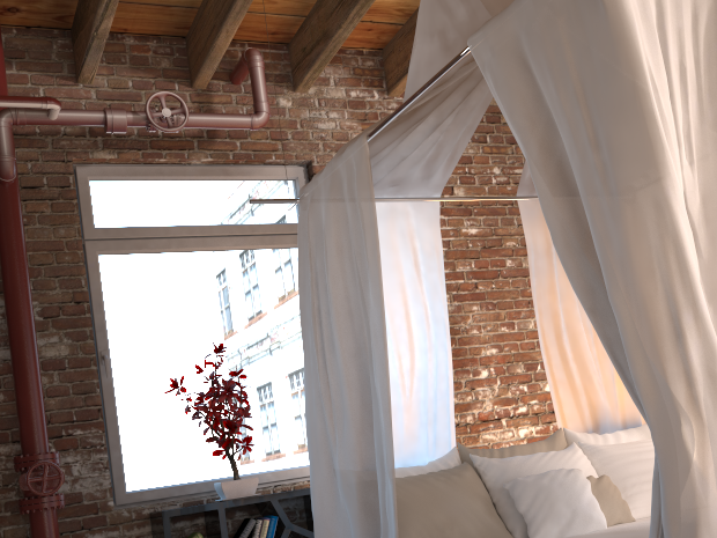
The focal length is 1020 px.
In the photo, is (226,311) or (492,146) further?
(492,146)

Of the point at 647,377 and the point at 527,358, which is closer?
the point at 647,377

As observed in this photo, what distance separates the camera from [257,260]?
231 inches

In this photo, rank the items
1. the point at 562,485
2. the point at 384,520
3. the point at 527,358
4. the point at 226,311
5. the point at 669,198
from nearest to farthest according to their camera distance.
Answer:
the point at 669,198 < the point at 384,520 < the point at 562,485 < the point at 226,311 < the point at 527,358

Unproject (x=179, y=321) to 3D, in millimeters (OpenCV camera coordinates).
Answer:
(-948, 287, 5620)

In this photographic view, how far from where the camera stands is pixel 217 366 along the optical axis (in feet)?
17.7

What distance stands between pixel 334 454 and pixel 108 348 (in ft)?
5.91

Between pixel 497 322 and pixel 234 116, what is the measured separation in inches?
79.0

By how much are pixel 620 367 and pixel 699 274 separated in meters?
0.33

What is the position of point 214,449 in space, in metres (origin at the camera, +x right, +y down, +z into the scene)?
(-0.76, 0.97, 5.52)

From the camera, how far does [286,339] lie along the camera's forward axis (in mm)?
5812

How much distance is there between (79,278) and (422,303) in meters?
1.86

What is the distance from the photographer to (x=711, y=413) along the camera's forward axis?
2.33 meters

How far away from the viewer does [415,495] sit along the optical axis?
412 cm

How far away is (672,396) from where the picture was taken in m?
2.37

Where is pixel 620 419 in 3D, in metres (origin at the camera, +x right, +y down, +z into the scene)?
(1.29, 0.74, 4.90)

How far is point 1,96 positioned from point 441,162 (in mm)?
1992

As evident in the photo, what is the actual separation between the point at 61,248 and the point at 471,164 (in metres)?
2.48

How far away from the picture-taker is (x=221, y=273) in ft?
18.9

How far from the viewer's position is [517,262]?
21.0ft

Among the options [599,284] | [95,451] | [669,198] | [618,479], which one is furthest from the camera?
[95,451]

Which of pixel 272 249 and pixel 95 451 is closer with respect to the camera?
pixel 95 451

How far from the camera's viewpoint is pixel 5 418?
16.7 feet
